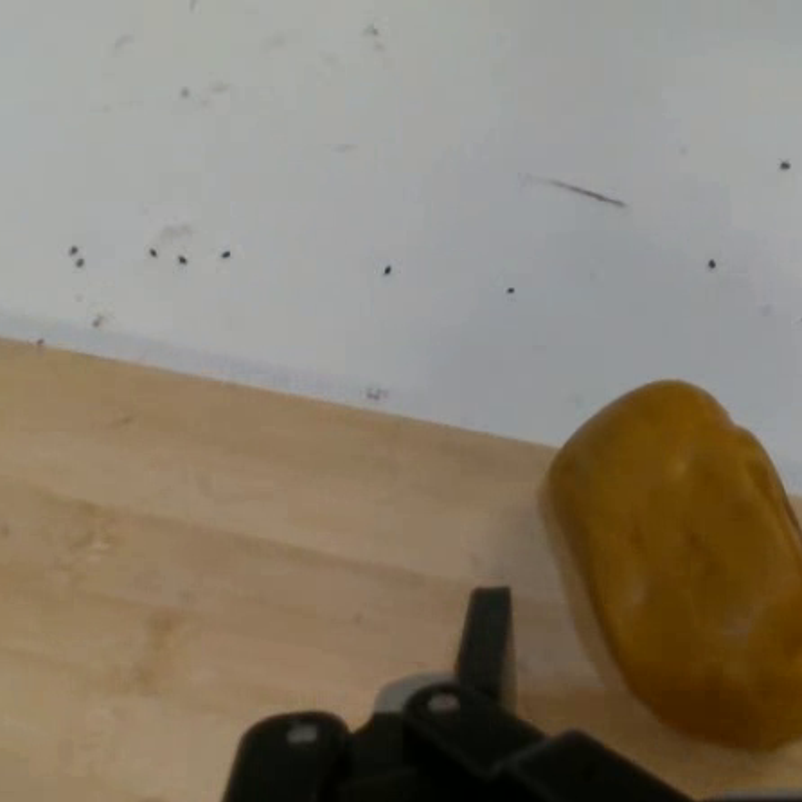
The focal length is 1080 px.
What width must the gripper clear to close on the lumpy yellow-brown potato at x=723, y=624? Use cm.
Approximately 5.2 cm.
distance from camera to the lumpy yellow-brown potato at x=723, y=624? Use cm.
About 24.7 cm from the camera.
